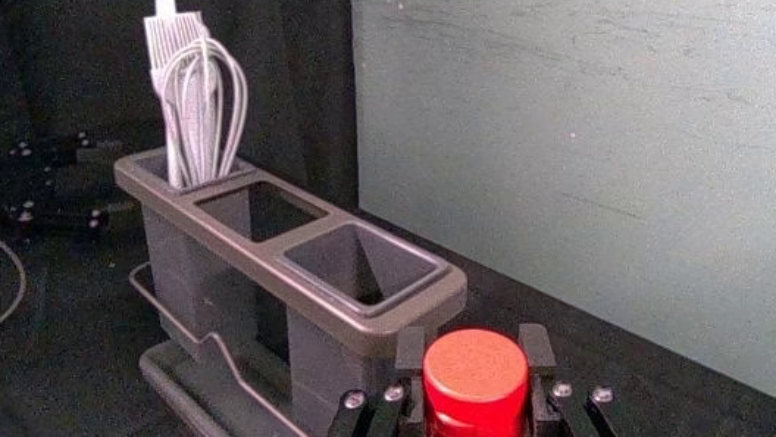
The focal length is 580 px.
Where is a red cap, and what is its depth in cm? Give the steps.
Location: (476, 380)
Edge pixels: (424, 397), (528, 397)
Size in the image = 528 − 424 = 104 px
Physical size ≈ 2.5 cm
Depth = focal length × physical size ÷ size in the image = 580 × 2.5 ÷ 104 = 13.9 cm
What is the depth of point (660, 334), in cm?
78.0
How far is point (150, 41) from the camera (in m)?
0.337
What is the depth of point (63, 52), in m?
0.816
